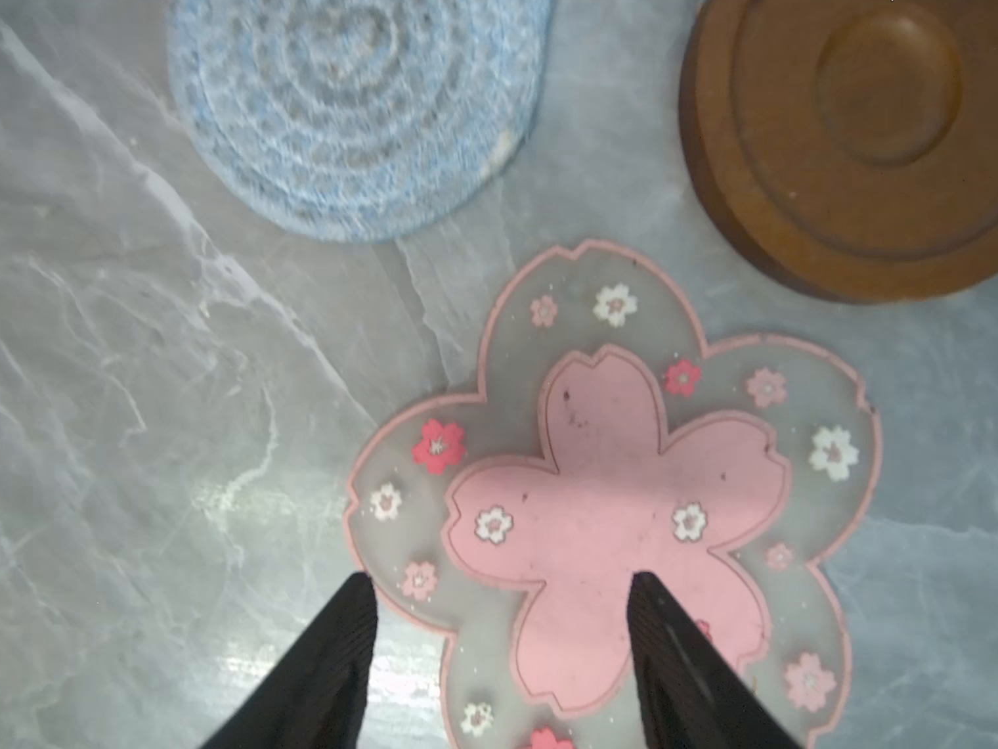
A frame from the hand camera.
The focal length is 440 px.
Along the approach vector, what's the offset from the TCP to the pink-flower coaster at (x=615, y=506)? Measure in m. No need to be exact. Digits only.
0.04
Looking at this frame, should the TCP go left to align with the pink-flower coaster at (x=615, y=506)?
No
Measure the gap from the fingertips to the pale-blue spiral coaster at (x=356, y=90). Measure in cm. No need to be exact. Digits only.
13
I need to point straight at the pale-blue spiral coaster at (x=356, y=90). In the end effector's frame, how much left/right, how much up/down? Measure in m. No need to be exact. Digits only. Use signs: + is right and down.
-0.04, -0.09
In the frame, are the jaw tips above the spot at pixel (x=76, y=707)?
Yes
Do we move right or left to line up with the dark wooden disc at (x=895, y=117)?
right
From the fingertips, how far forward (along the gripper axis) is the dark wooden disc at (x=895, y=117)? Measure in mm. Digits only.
75
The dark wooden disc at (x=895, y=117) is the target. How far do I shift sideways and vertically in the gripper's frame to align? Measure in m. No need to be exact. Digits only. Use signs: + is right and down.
0.11, -0.09
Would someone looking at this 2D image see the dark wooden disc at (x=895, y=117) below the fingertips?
No
